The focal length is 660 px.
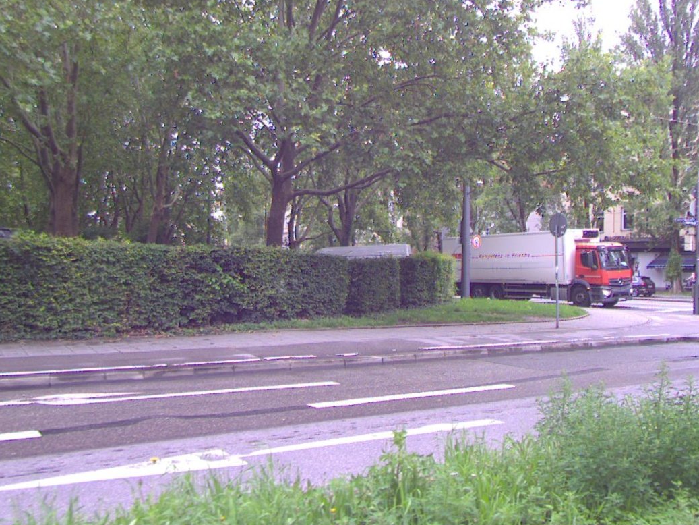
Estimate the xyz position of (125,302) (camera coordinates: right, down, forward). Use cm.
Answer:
(-456, 79, 1328)

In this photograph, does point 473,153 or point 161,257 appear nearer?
point 161,257

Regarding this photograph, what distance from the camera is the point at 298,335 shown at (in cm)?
1316

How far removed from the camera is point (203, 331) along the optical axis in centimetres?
1331

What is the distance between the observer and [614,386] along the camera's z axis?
8799 mm

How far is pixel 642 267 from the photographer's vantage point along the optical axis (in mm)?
65632

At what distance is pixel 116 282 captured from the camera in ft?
41.8

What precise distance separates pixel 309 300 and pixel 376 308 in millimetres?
3271

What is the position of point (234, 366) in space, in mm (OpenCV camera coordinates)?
(-1776, 1537, 10176)

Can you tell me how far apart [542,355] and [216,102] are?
808cm

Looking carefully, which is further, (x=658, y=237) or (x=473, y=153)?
(x=658, y=237)

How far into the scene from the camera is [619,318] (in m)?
19.3

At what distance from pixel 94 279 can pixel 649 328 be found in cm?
1315

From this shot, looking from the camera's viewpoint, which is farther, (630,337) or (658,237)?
(658,237)

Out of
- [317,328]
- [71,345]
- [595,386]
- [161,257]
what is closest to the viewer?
[595,386]

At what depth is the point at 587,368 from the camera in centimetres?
1041

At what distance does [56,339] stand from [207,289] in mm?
3365

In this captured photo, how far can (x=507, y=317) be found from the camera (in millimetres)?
18590

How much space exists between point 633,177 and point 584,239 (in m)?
14.5

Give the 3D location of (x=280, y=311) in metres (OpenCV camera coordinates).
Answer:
(-1.67, 1.13, 15.82)

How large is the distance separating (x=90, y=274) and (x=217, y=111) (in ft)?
13.1

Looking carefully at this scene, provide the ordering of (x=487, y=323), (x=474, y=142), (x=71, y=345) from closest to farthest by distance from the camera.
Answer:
(x=71, y=345) → (x=487, y=323) → (x=474, y=142)

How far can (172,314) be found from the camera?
44.9 feet
